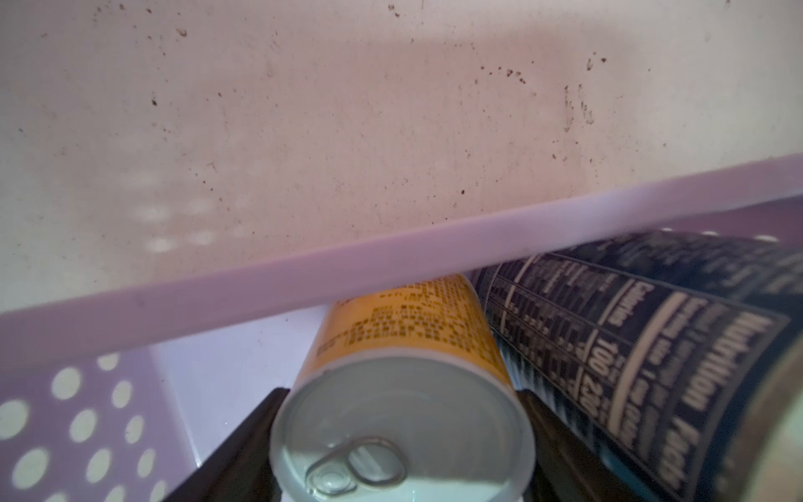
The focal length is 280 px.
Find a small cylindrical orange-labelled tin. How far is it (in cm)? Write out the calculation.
Location: (402, 422)
Endpoints: (293, 388), (512, 388)
Size in pixels = 512 - 293 = 219 px
True size ~ 5.3 cm
Distance from the camera = focal length * true size / size in pixels = 280 * 5.3 / 219 = 6.8 cm
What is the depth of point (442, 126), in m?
0.139
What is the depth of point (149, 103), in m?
0.115
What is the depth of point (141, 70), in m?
0.113
